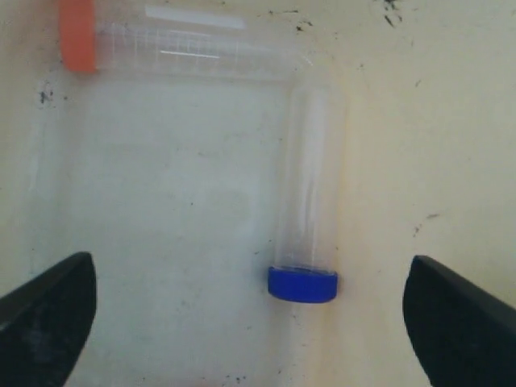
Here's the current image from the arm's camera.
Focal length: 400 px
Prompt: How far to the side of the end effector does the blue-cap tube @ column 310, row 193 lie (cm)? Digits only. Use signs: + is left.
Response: -3.0

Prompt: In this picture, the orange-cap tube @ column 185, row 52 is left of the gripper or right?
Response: left

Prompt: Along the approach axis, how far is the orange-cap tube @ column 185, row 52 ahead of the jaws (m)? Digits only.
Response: 0.099

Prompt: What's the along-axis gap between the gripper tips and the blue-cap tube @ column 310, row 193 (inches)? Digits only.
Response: 3.7

